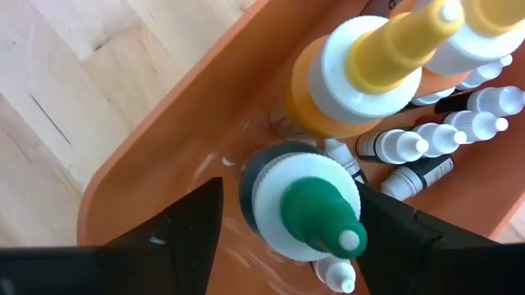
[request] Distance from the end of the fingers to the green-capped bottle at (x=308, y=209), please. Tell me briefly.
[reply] The straight-line distance between the gripper tips and the green-capped bottle at (x=308, y=209) is 5.6 cm.
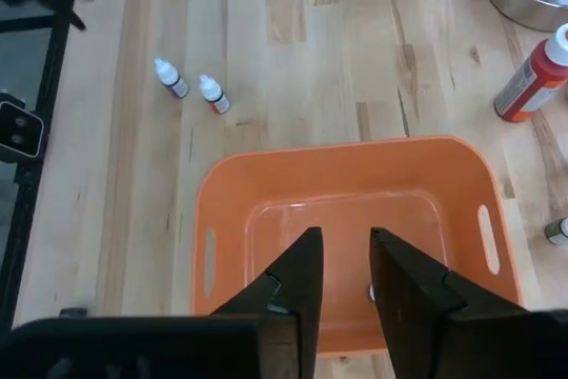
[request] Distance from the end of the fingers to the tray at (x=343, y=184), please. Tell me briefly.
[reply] The straight-line distance between the gripper tips and the tray at (x=343, y=184) is 18.6 cm.
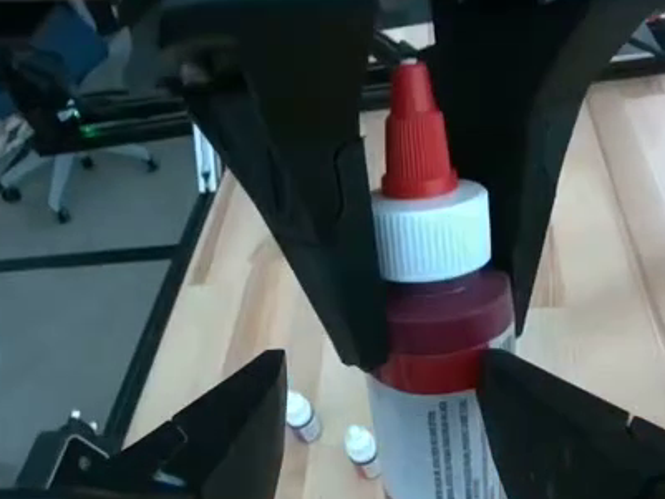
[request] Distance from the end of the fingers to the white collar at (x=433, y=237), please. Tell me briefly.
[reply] The straight-line distance between the gripper tips and the white collar at (x=433, y=237) is 2.9 cm.
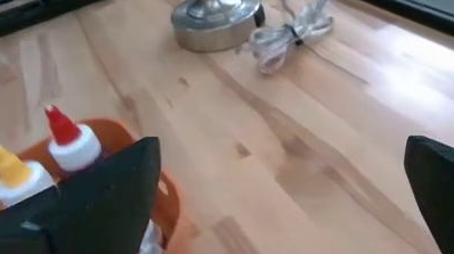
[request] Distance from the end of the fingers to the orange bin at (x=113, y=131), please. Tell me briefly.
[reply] The straight-line distance between the gripper tips and the orange bin at (x=113, y=131) is 20.0 cm.
